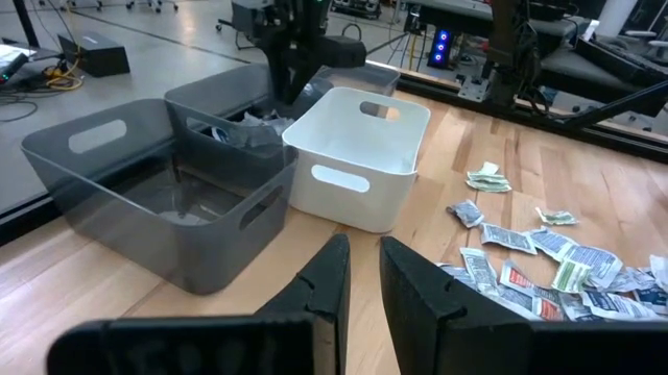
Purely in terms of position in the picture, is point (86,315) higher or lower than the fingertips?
Lower.
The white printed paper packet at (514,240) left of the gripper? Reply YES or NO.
NO.
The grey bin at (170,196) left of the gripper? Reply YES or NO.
YES.
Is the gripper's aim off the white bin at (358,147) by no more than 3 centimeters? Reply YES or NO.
NO.
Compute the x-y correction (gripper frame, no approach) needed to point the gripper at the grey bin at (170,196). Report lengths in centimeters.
19.7 centimeters left, 7.9 centimeters down.
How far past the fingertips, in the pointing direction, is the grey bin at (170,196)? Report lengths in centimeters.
25.5 centimeters.
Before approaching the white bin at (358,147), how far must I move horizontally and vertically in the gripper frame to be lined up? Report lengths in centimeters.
2.1 centimeters right, 5.7 centimeters down.
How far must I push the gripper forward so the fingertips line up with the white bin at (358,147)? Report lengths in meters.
0.403 meters.
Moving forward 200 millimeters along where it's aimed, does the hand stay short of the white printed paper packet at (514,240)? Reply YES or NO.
YES.
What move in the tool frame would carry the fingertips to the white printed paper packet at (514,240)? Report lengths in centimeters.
19.0 centimeters right, 12.7 centimeters down, 24.3 centimeters forward.
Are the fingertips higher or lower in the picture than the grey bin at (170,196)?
Lower.
